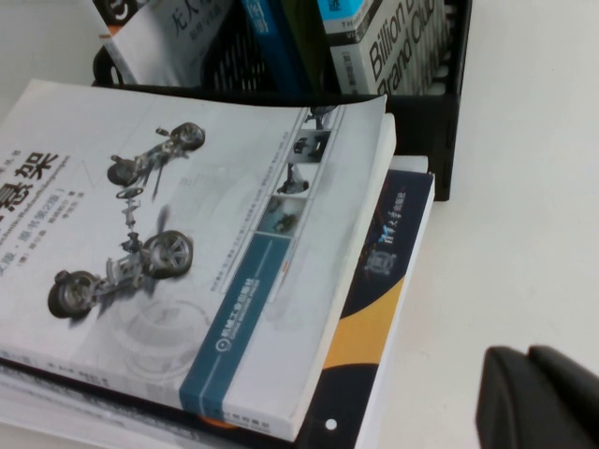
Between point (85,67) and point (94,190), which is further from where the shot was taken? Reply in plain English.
Point (85,67) is the farther one.
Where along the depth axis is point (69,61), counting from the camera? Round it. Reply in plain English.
Looks like 56 cm.
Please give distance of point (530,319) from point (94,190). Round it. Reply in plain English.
Straight line: 26 cm.
